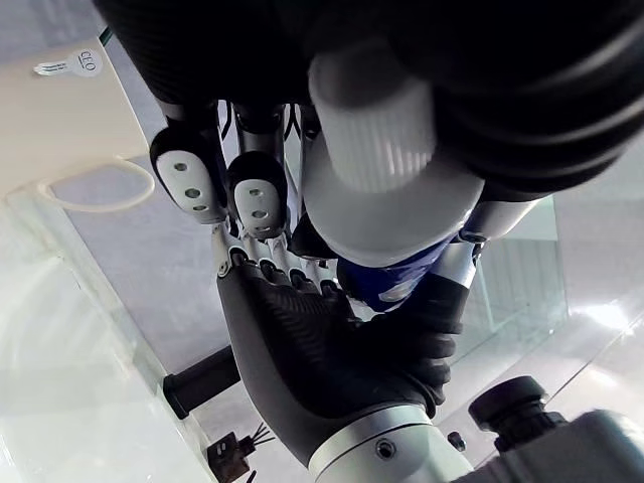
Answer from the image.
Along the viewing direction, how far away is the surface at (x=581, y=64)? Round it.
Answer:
About 4 cm.
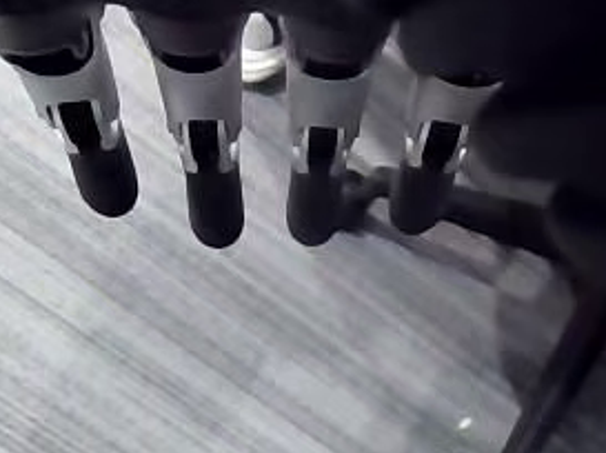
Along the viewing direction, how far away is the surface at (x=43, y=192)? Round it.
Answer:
About 68 cm.
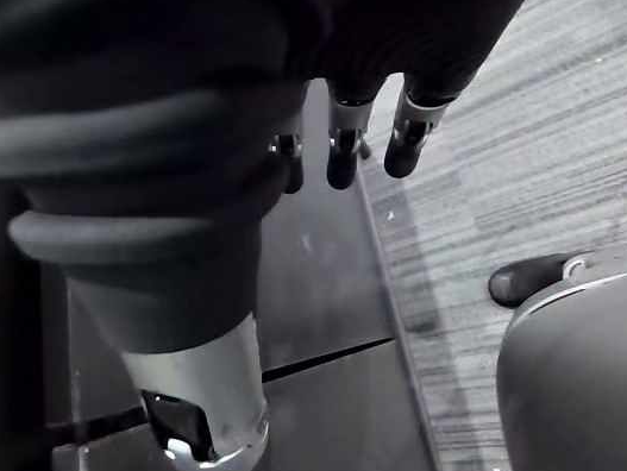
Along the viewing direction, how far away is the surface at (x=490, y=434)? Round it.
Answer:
About 56 cm.
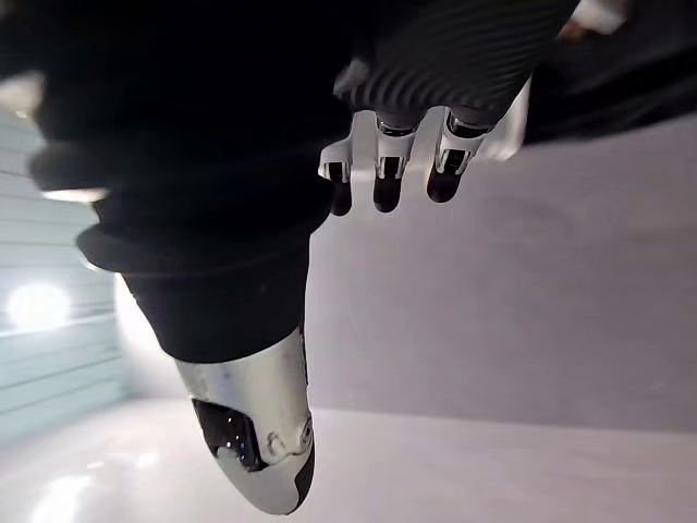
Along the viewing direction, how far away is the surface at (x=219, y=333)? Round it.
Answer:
About 6 cm.
